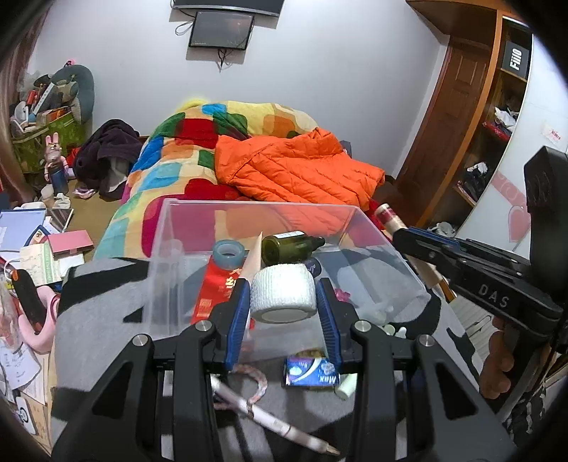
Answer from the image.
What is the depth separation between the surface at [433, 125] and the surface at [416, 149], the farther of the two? Approximately 0.9 feet
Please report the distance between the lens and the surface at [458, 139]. Approximately 4.7 feet
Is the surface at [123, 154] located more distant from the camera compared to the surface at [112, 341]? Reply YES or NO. YES
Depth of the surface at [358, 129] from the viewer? Approximately 6.0 feet
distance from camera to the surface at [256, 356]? Approximately 0.5 feet
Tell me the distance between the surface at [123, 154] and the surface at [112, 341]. Approximately 2.5 feet
